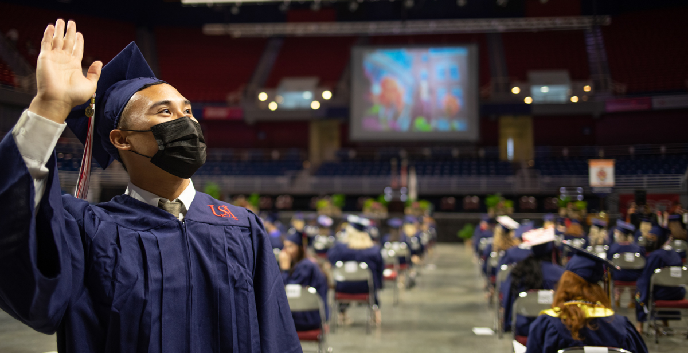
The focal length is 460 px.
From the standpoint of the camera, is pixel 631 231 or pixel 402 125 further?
pixel 402 125

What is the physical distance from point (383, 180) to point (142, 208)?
59.4ft

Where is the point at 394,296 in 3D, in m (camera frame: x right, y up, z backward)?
(0.88, -2.07, -7.97)

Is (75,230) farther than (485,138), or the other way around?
(485,138)

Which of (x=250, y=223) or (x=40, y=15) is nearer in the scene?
(x=250, y=223)

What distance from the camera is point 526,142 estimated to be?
72.7 ft

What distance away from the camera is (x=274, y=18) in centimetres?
2520

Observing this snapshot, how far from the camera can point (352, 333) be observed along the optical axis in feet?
19.3

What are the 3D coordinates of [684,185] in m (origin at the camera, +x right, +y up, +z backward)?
(7.07, -0.20, -9.59)

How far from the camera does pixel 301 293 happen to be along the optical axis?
159 inches

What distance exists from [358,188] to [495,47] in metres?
11.1

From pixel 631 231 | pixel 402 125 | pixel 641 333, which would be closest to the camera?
pixel 641 333

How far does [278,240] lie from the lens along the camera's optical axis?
250 inches

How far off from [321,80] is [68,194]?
900 inches

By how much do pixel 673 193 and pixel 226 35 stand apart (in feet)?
70.4

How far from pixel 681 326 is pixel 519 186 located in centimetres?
1282

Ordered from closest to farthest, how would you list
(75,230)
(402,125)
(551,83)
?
(75,230) → (402,125) → (551,83)

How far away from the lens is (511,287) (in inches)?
181

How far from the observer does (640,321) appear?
5391mm

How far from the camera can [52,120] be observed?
3.05ft

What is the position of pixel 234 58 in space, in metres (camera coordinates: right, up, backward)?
(-5.82, 6.28, -24.61)

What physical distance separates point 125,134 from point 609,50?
989 inches

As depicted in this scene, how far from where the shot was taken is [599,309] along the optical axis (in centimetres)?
265
